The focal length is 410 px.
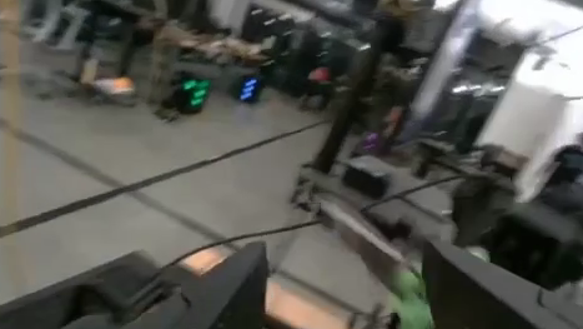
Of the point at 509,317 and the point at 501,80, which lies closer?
the point at 509,317

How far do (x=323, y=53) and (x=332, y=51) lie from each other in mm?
110

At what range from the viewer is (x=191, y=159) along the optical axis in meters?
3.465

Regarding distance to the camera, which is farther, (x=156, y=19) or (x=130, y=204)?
(x=156, y=19)

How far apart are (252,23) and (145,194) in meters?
3.110

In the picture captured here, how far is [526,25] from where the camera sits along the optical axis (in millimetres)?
4161

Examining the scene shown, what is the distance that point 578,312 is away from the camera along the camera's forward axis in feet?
0.207

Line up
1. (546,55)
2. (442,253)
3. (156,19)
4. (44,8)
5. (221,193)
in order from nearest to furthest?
(442,253)
(221,193)
(44,8)
(156,19)
(546,55)

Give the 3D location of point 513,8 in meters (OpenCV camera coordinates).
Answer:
(2.290, -1.606, 4.135)

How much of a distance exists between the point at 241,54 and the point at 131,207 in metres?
3.019

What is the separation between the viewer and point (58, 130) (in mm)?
3010

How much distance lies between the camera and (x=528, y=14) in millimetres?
4123

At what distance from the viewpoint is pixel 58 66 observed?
3981 millimetres

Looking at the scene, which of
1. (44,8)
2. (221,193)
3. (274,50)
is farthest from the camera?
(274,50)

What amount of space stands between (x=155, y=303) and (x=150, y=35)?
3963 millimetres

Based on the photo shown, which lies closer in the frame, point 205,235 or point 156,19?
point 205,235

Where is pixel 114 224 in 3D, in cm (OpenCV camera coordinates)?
(-97.4, 33.1, 223.9)

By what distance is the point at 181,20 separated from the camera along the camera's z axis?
169.00 inches

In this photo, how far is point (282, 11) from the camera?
496.6cm

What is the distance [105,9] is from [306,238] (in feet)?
8.576

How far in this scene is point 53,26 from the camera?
11.419ft

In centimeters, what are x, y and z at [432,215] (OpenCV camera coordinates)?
(34.3, 12.5, 96.8)

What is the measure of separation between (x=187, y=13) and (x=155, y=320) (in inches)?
182.77
